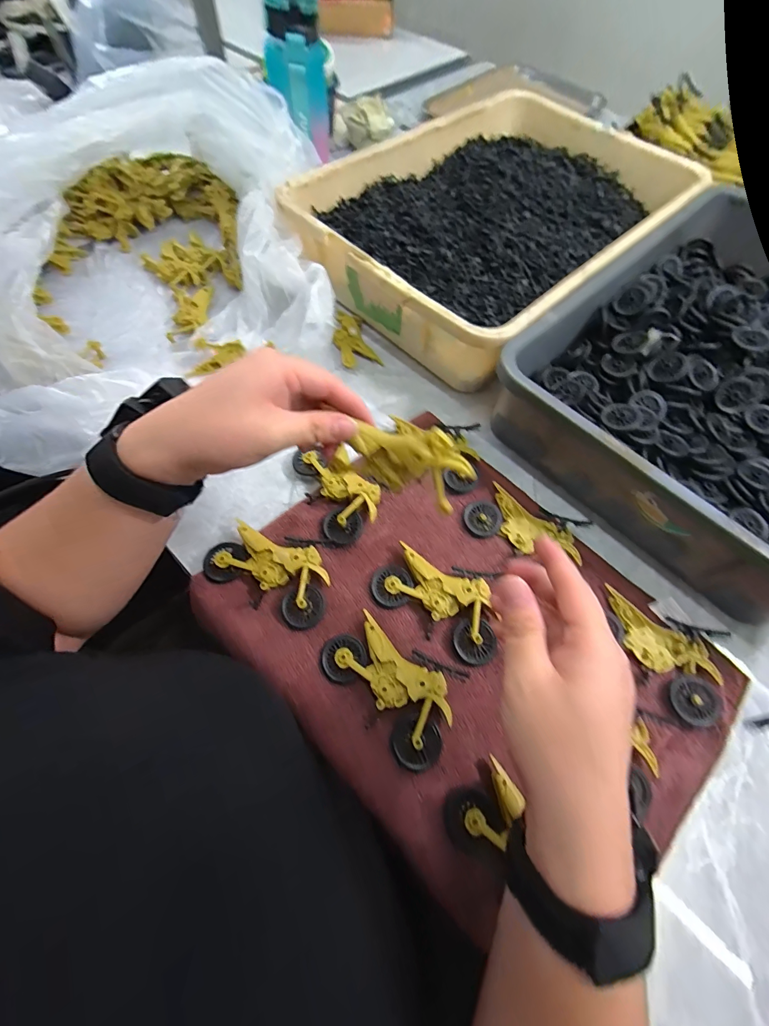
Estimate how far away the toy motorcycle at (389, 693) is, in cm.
31.5
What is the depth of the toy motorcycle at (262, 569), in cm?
35.0
